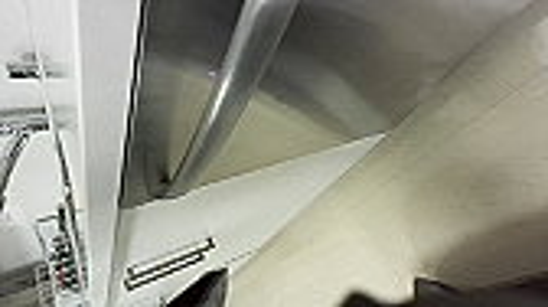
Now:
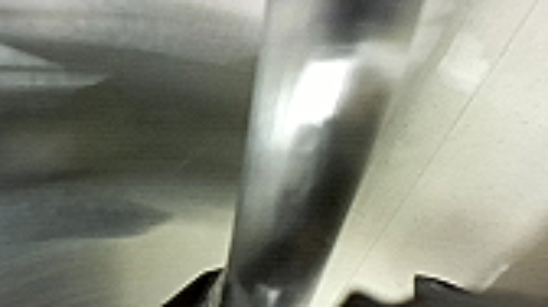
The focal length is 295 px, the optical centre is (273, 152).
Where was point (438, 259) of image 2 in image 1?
[469, 209]
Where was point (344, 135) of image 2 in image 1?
moved
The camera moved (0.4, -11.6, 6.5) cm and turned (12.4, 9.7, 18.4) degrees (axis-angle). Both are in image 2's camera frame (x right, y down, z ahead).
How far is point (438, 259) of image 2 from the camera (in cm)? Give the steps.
Match in image 1: (469, 209)
Lens distortion: small
Corrected for the turn = (469, 209) rotated by (-12.4, -9.7, -18.4) degrees = (428, 213)
Parallax in y = 213 - 259 = -46 px
Pixels from centre = 213 - 152 = 61 px
Depth = (focal length · move down - pixels from centre · move ahead) / parallax = (295 · (-11.6) - 61 · 6.5) / (-46) = (-3422 - 396.5) / (-46) = -3818.5 / (-46) = 83.0 cm
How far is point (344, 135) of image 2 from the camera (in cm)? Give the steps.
Match in image 1: it moved, so can't triangulate
Depth by eye ≈ 8.5 cm
